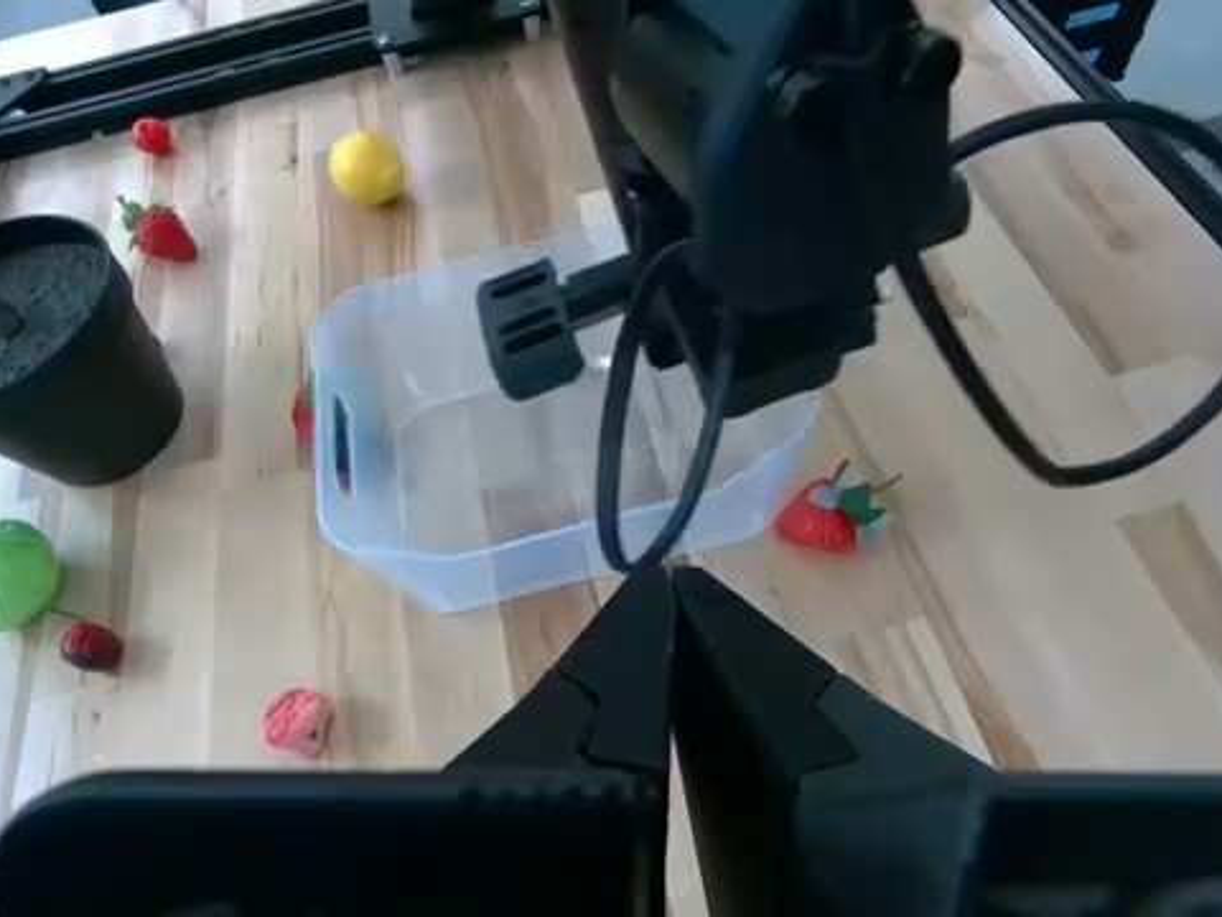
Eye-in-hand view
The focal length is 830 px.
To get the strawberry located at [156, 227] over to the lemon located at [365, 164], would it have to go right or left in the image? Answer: right
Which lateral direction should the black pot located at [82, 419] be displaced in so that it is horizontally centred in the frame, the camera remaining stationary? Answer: right
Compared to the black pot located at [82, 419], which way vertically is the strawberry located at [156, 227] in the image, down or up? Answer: up
